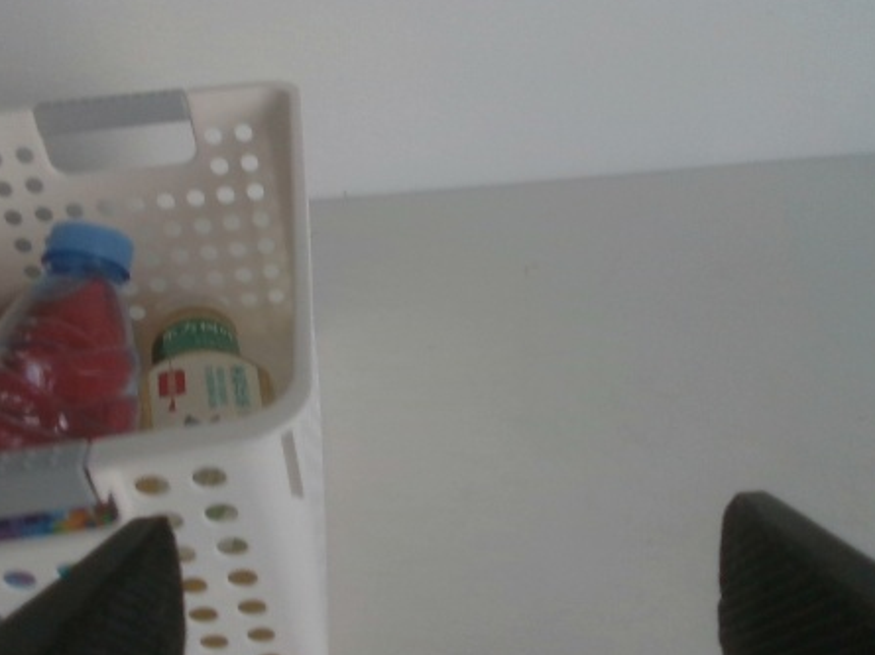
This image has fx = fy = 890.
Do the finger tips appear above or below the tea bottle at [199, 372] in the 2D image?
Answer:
Below
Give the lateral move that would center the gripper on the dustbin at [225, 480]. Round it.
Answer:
0.06 m to the left
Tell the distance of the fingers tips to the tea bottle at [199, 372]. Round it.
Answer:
0.28 m
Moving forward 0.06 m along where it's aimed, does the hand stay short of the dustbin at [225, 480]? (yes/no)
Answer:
Yes
